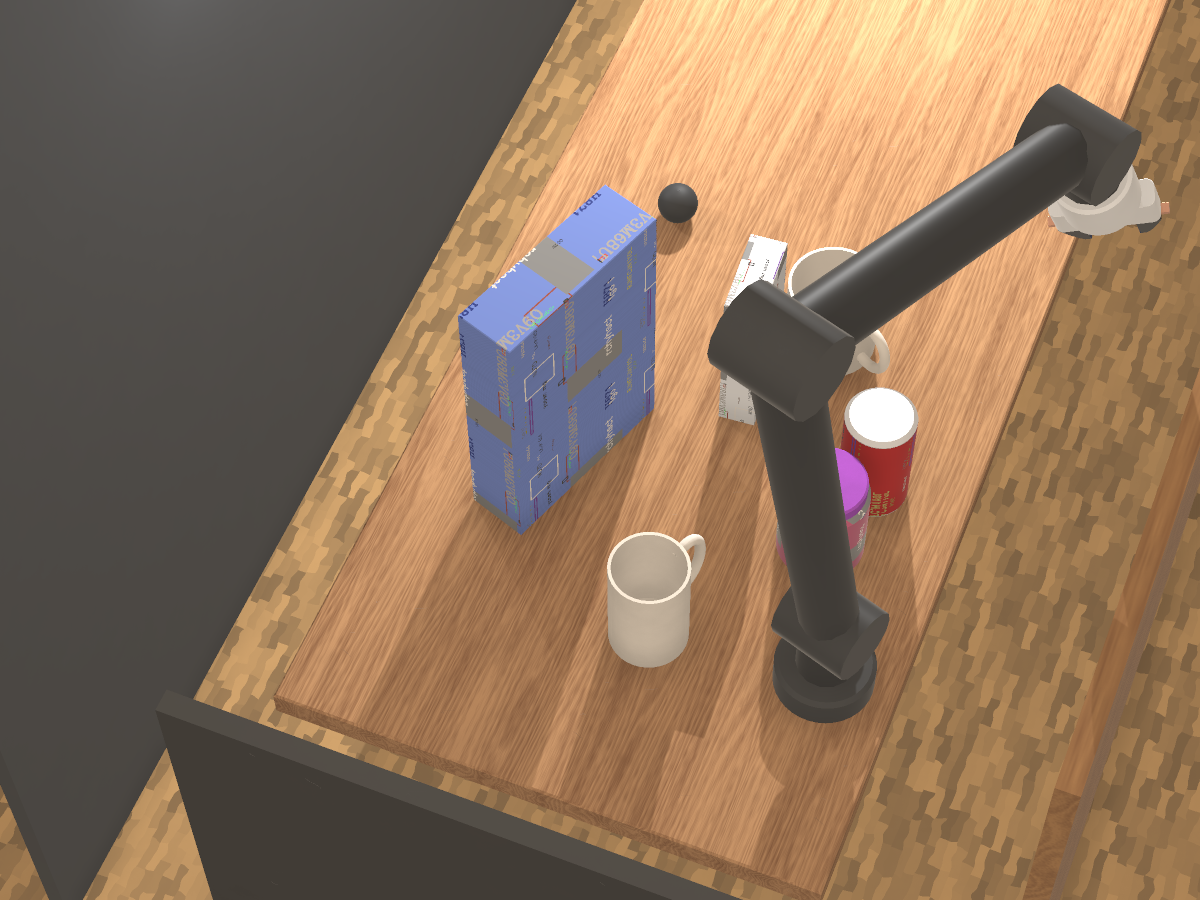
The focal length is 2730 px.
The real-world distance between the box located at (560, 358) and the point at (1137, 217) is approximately 50 centimetres.
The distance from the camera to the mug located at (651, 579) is 244 centimetres.
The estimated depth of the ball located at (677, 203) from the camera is 268 centimetres.
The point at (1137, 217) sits 230 centimetres from the camera.
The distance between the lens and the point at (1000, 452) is 346 centimetres.
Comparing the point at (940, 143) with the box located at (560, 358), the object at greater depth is the point at (940, 143).
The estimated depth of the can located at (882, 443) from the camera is 242 centimetres.
